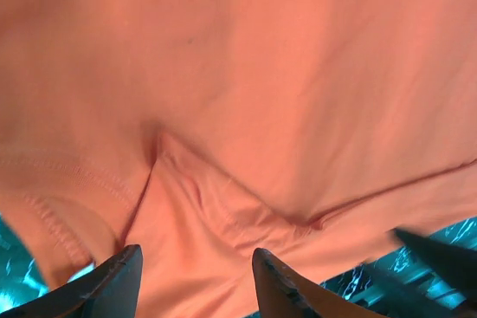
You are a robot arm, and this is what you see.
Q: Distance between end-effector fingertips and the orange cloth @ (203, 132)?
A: 0.09 m
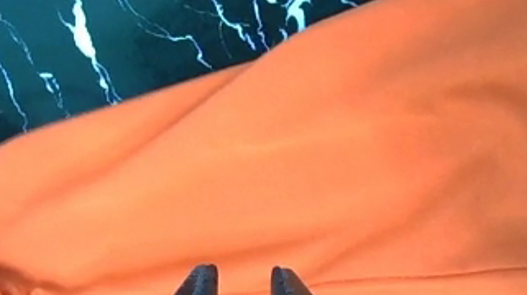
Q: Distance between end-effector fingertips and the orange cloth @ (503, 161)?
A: 0.12 m
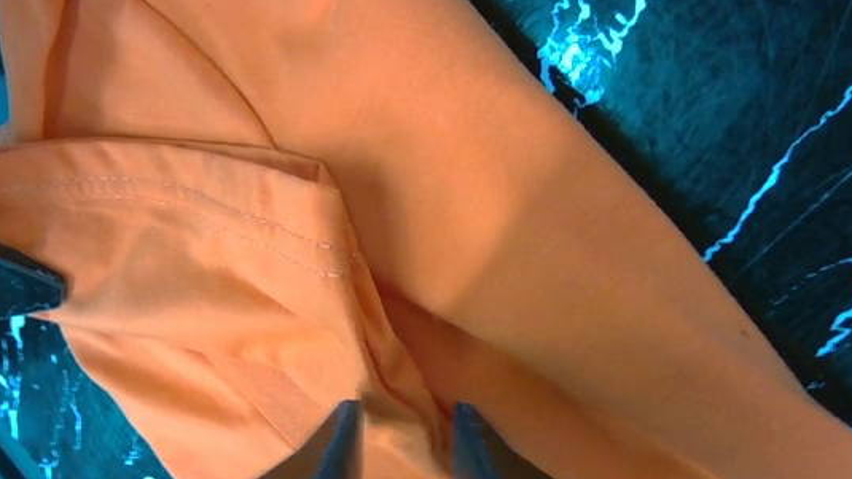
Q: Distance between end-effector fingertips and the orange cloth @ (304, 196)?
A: 0.06 m
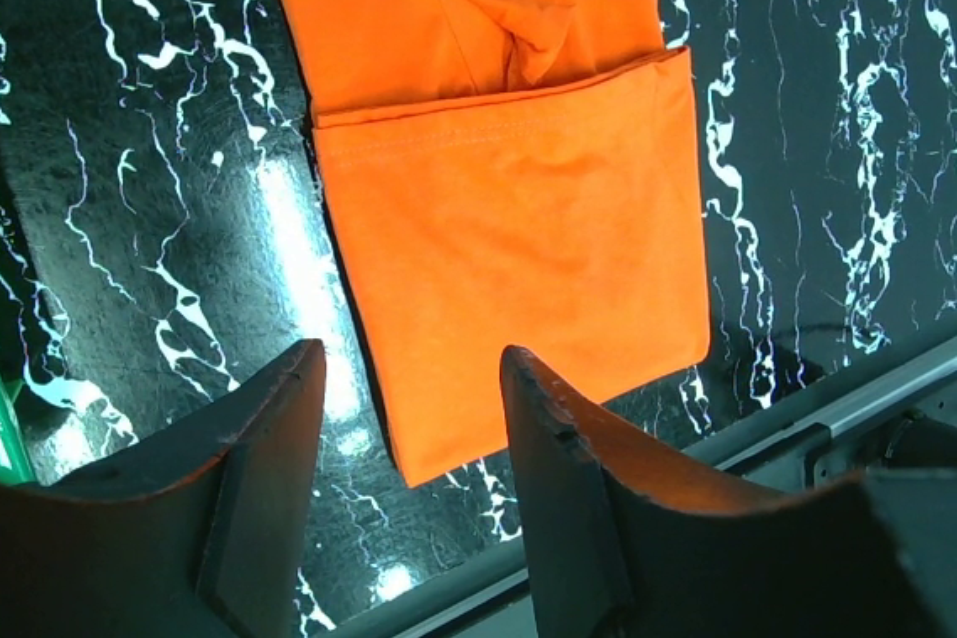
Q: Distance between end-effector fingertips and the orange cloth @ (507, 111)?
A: 0.20 m
